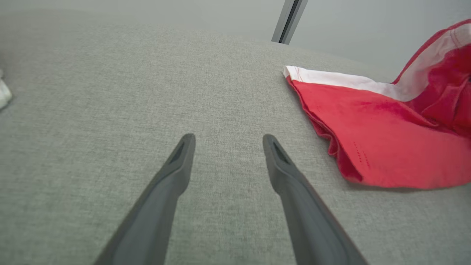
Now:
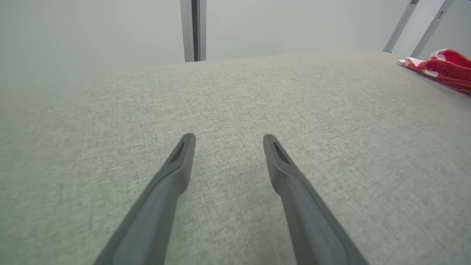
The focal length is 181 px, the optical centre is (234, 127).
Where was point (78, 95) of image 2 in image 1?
[231, 40]
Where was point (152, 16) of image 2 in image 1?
out of view
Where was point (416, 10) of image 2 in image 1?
out of view
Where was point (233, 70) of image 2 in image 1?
[324, 57]
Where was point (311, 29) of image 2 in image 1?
[397, 50]
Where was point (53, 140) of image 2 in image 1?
[226, 58]
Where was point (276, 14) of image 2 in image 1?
[369, 26]
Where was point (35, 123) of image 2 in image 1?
[213, 46]
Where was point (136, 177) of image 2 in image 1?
[270, 87]
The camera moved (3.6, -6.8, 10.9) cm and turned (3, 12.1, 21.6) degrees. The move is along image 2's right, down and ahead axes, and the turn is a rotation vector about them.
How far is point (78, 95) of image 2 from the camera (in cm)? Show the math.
Match in image 1: (231, 40)
Lens distortion: too large to triangulate
Depth by eye ~ 16.3 cm
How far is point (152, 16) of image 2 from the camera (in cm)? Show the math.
Match in image 1: out of view, so can't triangulate
Depth by eye ~ 44.3 cm
